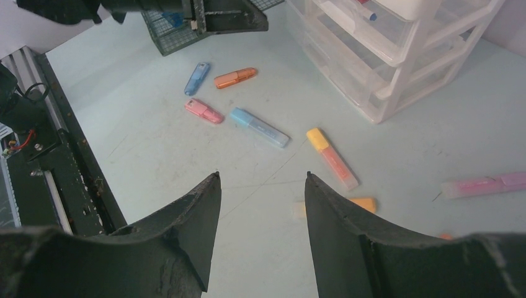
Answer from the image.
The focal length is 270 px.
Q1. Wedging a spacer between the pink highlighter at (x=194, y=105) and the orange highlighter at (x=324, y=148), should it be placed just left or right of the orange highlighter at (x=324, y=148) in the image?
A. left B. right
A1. A.

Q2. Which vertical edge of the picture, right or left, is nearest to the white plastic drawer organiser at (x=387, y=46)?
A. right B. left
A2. A.

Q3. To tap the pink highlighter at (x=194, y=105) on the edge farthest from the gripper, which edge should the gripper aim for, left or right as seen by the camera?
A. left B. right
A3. A.

